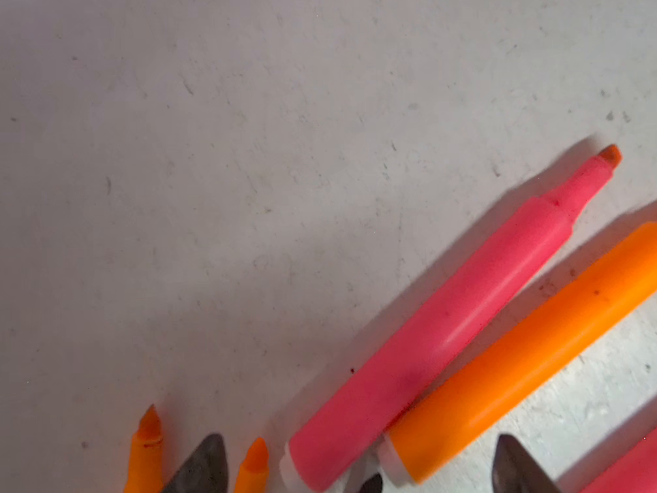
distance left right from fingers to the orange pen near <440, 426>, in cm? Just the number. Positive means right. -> 2.1
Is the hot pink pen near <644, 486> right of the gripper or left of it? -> right
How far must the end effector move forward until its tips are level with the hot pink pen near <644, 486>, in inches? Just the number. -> 0.4
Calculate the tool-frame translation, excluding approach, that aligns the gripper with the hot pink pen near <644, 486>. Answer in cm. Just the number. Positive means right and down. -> [7.6, 2.4]
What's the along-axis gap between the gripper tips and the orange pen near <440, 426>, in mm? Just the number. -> 15
